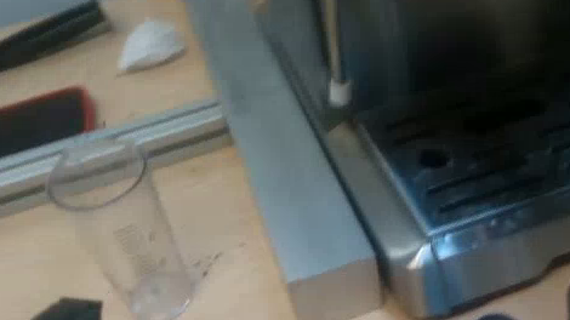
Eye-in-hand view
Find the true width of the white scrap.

4cm

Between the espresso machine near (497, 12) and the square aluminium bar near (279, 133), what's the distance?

16cm

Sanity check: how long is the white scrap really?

5cm

